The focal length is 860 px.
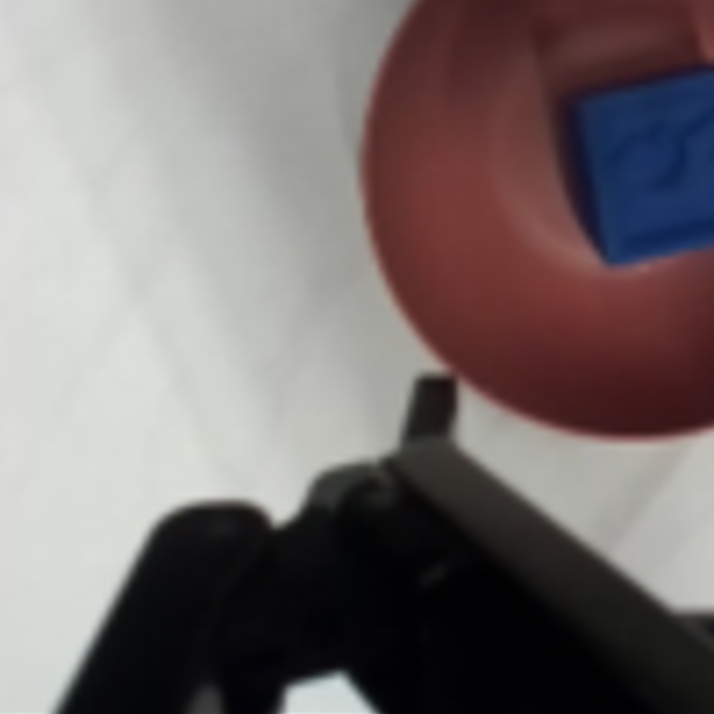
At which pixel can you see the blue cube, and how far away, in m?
(674, 160), 0.257 m

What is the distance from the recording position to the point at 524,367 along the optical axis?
0.295 meters

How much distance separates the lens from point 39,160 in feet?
1.116

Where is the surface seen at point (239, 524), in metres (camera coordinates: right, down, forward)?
(-0.013, 0.019, 0.106)

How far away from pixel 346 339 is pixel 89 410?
0.106 meters

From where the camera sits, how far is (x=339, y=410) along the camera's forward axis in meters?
0.355

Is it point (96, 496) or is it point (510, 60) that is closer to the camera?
point (510, 60)

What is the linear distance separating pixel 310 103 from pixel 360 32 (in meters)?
0.032

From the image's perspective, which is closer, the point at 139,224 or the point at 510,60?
the point at 510,60

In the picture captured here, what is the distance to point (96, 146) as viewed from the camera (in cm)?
33.5

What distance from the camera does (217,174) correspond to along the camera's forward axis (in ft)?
1.089

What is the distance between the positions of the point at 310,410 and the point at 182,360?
0.175 ft

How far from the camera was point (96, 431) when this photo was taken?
0.372 meters

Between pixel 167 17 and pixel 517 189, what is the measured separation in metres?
0.139

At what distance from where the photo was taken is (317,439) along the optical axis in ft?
1.181

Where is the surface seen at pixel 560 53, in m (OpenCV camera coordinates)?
(0.072, -0.110, 0.297)

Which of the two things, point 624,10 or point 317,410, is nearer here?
point 624,10

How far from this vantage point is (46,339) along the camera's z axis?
362 mm

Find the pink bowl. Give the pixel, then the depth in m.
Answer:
[481,60], 0.295 m
